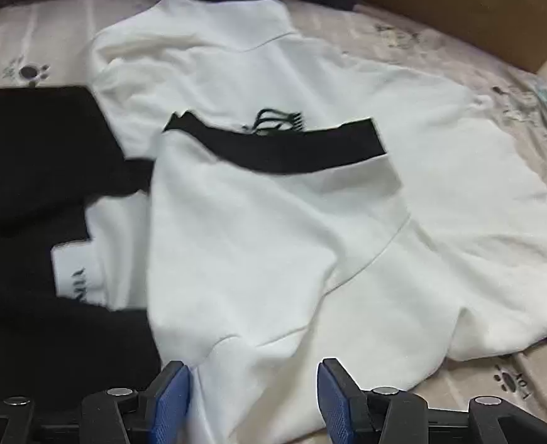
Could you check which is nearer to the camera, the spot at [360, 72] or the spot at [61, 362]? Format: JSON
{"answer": "spot at [61, 362]"}
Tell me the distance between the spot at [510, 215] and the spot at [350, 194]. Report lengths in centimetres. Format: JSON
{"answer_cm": 15.7}
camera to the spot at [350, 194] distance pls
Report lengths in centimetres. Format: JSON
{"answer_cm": 26.5}
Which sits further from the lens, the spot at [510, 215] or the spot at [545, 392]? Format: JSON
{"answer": "spot at [510, 215]"}
